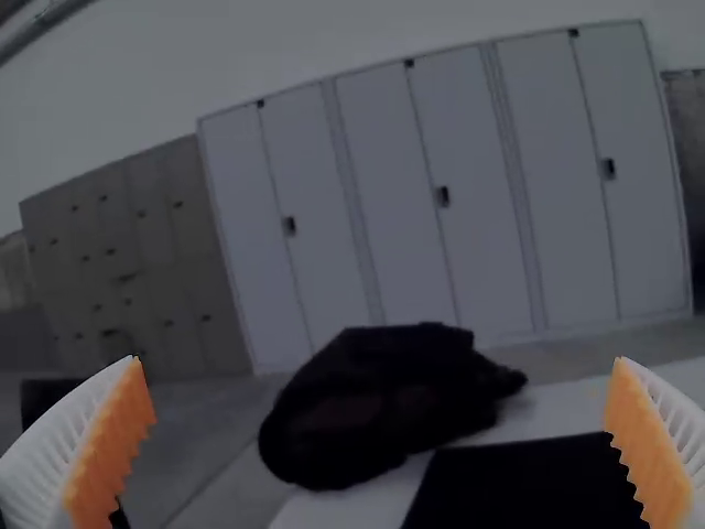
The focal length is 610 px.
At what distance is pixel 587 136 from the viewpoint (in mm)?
3002

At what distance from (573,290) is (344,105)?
1647 millimetres

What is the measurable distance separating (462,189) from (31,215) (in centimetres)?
328.2

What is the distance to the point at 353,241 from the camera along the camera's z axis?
3477 millimetres

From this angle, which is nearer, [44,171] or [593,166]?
[593,166]

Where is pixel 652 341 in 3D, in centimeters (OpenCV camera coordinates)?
(142.3, 34.9, 292.4)

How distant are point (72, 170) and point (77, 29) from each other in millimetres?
1111

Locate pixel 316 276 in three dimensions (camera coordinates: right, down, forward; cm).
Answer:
(-39.9, 0.4, 357.8)

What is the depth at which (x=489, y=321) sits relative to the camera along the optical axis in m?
3.42

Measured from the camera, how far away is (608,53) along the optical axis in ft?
9.34

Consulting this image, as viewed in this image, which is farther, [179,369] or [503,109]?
[179,369]

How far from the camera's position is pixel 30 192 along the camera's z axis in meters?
4.09

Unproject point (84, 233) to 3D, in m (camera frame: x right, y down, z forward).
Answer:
(-2.170, -0.305, 3.889)

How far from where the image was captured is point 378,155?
3319 millimetres

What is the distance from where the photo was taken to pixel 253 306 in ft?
12.21

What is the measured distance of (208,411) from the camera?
3.46 m

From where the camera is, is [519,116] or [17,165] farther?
[17,165]

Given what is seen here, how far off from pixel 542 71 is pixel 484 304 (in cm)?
135.2

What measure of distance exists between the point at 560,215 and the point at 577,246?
0.652ft

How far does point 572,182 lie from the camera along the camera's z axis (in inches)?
121.88

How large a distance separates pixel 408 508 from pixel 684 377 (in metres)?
0.56
